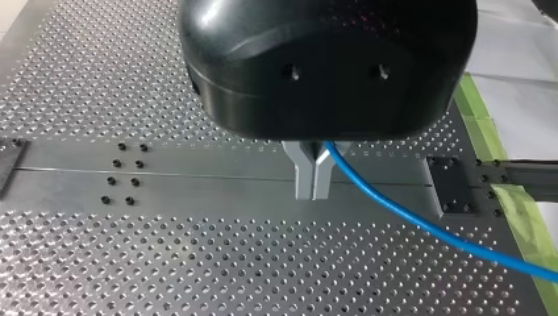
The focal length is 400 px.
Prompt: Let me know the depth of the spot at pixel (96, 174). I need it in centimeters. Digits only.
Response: 54.1

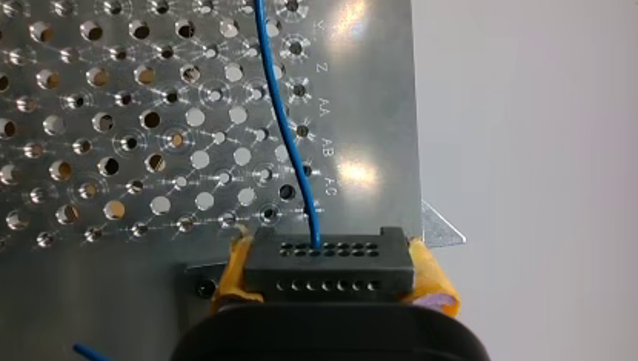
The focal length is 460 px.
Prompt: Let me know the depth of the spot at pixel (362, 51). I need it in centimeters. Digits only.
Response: 23.4

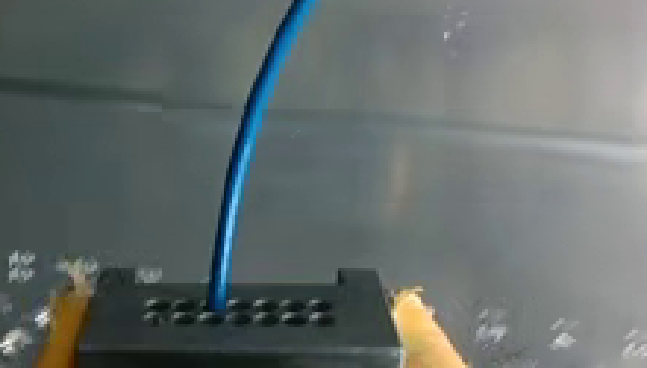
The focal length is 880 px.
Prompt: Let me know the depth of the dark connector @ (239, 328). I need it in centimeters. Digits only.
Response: 11.2

